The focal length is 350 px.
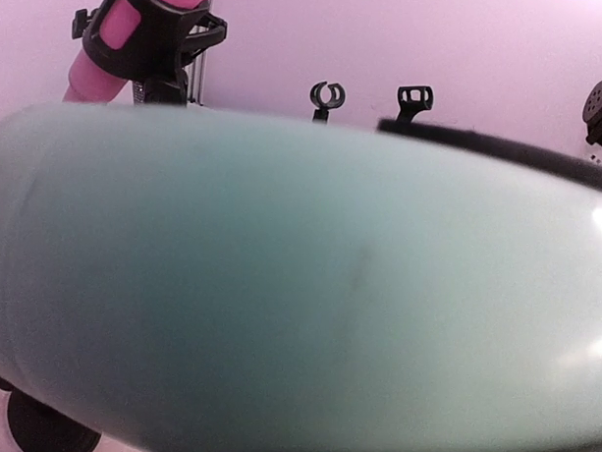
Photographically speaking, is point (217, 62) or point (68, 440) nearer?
point (68, 440)

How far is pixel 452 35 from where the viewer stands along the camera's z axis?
1.891ft

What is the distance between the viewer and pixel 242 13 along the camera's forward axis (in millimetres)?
684

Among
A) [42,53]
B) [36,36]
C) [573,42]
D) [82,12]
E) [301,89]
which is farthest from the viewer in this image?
[301,89]

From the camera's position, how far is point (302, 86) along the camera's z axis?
756 millimetres

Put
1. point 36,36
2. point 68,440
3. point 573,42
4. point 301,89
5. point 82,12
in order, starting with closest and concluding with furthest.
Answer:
point 82,12 < point 68,440 < point 36,36 < point 573,42 < point 301,89

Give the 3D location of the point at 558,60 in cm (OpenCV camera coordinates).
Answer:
(52.5, -33.9, 51.5)

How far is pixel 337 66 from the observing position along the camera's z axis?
27.61 inches

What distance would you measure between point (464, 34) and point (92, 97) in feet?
2.226

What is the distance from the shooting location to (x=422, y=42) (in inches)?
23.89

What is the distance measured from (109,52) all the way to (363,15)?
641 mm

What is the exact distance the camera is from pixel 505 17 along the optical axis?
511mm

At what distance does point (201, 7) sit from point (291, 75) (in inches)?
26.52

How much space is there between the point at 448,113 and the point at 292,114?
0.365 metres

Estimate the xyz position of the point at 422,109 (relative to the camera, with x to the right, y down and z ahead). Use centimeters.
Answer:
(17.8, -17.1, 46.9)

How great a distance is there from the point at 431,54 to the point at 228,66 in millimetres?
475

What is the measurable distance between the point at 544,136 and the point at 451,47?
28.7 centimetres

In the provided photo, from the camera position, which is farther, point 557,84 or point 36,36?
point 557,84

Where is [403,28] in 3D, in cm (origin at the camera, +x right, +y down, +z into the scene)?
(20.6, -39.9, 60.2)

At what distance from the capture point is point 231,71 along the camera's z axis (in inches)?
30.99

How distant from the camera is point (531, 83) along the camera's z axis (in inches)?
22.41

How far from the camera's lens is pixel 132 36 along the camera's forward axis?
0.382 feet

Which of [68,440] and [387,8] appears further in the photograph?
[387,8]
